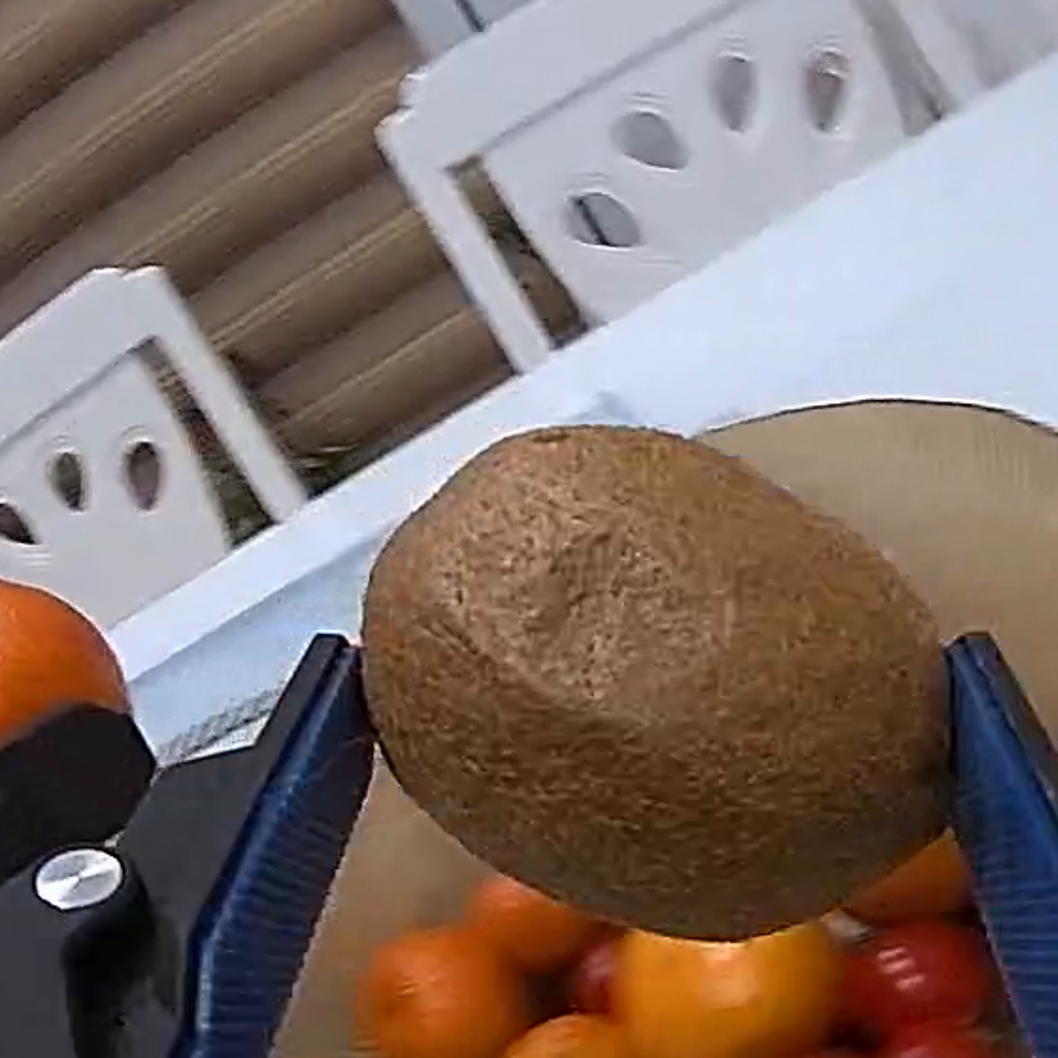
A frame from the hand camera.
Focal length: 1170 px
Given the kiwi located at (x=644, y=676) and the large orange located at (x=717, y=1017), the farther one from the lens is the large orange.
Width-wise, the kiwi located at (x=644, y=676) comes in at 61 mm.
